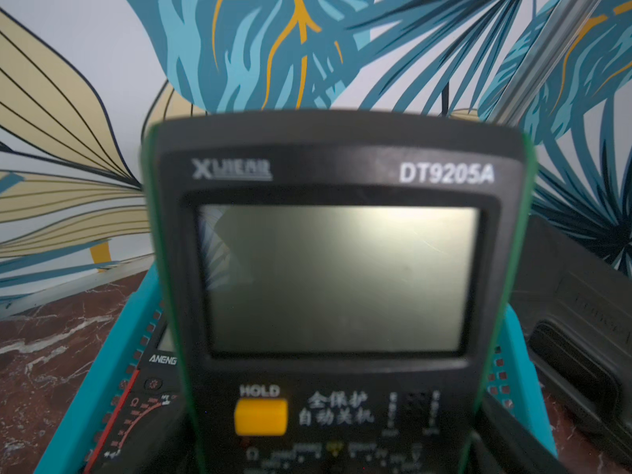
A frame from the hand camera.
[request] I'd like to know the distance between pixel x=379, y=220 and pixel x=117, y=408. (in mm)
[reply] 239 mm.
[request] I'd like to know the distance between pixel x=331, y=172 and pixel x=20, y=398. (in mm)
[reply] 421 mm.
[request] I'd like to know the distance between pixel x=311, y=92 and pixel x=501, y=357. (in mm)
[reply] 330 mm.
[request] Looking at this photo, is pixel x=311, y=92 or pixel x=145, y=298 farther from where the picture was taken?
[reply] Pixel x=311, y=92.
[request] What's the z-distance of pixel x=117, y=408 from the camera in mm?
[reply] 198 mm.
